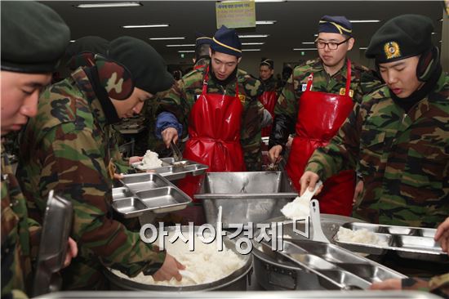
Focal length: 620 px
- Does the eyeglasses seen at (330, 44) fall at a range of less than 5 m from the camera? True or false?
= True.
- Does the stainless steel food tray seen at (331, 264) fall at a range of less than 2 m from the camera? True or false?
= True.
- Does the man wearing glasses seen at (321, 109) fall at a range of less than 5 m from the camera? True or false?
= True.
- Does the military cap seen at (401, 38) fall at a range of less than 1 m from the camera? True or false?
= False.
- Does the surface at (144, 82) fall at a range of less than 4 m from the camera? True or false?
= True.
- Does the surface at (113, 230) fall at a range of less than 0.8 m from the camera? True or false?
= False.
